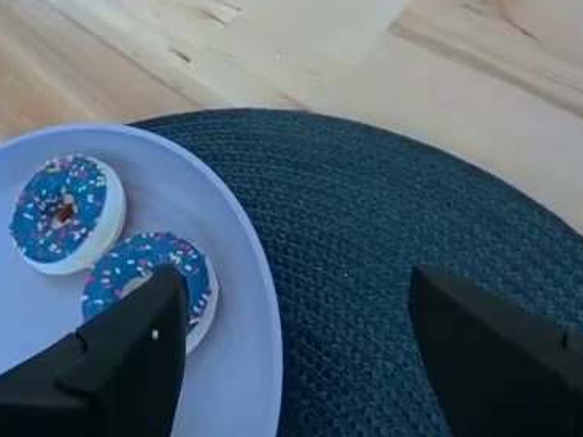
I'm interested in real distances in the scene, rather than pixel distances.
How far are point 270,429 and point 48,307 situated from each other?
109mm

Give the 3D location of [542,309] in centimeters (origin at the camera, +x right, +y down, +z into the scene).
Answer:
(7.6, 2.7, 16.4)

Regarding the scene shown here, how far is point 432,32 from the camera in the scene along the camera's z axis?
0.714ft

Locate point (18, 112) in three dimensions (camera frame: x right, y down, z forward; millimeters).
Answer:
(-144, -56, 260)

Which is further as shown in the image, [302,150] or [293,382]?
[302,150]

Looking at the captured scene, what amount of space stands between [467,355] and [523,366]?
14mm

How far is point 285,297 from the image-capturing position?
0.604 ft

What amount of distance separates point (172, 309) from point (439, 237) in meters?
0.115

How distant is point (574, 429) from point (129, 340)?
0.057 metres

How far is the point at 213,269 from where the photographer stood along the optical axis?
181mm

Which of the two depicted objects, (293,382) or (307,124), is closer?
(293,382)

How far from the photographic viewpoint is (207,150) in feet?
0.708

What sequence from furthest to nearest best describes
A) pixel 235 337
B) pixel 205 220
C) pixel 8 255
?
pixel 8 255, pixel 205 220, pixel 235 337

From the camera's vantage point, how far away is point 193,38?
0.250m

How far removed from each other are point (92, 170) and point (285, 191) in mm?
76

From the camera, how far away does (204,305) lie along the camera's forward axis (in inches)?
6.71

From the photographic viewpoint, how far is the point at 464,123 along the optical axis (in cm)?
19.8

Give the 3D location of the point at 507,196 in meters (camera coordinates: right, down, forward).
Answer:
(0.072, -0.008, 0.180)

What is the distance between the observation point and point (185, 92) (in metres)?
0.237

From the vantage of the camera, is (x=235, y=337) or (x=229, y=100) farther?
(x=229, y=100)

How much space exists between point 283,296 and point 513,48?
0.132 m

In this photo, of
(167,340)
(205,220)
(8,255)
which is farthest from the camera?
(8,255)

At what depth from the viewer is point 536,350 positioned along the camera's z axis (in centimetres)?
7.2
